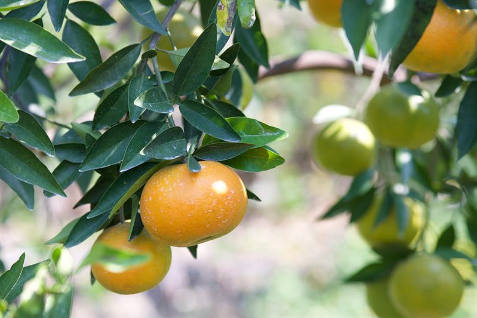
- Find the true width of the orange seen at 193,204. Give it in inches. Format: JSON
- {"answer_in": 2.5}
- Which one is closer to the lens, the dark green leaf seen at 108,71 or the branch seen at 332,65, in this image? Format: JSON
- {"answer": "dark green leaf"}
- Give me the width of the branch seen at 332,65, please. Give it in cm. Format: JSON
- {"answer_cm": 1.6}
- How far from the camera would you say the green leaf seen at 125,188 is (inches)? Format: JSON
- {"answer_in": 21.2}
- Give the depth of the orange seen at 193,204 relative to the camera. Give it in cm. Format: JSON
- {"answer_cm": 51.6}
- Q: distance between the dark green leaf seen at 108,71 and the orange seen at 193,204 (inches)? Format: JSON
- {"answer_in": 5.0}
